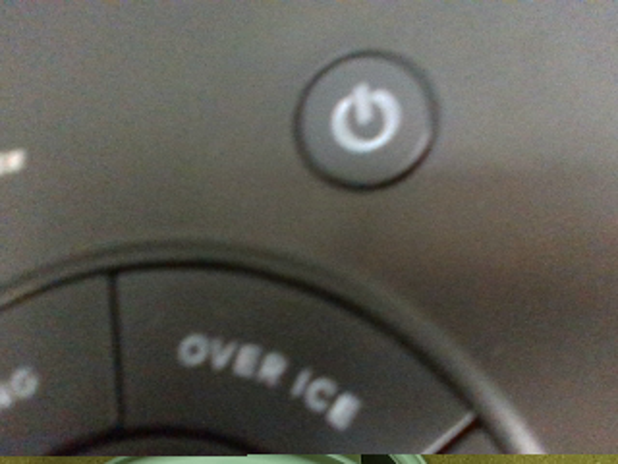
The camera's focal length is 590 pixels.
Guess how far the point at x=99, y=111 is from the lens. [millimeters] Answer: 54 millimeters.
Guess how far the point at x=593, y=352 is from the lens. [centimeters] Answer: 4.7 centimeters.
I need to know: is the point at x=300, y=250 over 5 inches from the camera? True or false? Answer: False.
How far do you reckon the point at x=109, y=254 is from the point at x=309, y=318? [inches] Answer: 0.7 inches.
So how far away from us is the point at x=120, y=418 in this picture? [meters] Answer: 0.049 meters.
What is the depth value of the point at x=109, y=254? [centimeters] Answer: 5.2 centimeters.
